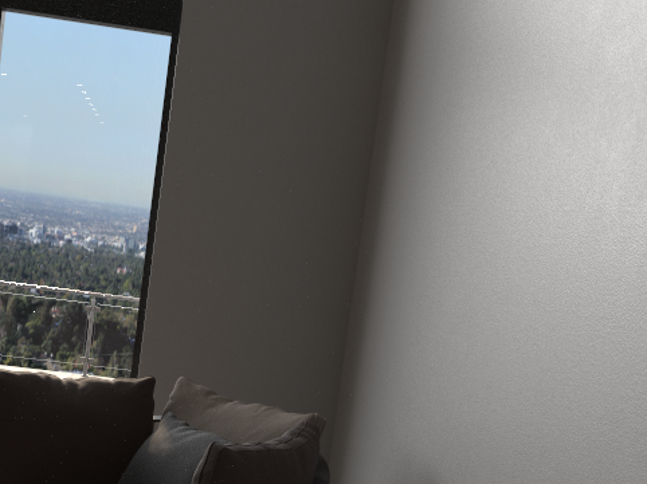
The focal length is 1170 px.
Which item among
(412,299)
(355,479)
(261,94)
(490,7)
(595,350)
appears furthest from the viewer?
(261,94)

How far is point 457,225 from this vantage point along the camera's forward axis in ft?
12.7

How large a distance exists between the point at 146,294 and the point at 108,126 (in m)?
0.82

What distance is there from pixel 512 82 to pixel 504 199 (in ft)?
1.16

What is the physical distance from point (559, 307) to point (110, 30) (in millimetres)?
3436

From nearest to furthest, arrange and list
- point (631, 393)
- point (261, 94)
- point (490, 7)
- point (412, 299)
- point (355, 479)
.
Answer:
point (631, 393), point (490, 7), point (412, 299), point (355, 479), point (261, 94)

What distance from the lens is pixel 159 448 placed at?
4109 mm

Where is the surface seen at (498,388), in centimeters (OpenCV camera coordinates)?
(48, 40, 320)

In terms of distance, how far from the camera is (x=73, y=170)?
5.65m

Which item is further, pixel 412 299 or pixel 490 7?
pixel 412 299

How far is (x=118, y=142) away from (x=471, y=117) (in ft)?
7.58

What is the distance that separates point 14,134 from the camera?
5604 mm

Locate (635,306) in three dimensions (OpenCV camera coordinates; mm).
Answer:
(631, 133, 2405)

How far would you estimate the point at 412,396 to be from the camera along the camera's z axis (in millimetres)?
4140

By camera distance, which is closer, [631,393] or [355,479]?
[631,393]

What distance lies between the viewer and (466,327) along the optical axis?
3595 millimetres

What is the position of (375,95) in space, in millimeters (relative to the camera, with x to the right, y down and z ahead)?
(238, -675, 5579)

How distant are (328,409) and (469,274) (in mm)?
2104

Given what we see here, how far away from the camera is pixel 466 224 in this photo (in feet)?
12.4

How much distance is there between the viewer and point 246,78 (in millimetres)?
5489

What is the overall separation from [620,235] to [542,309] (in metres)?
0.45

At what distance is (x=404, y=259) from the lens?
15.0 ft
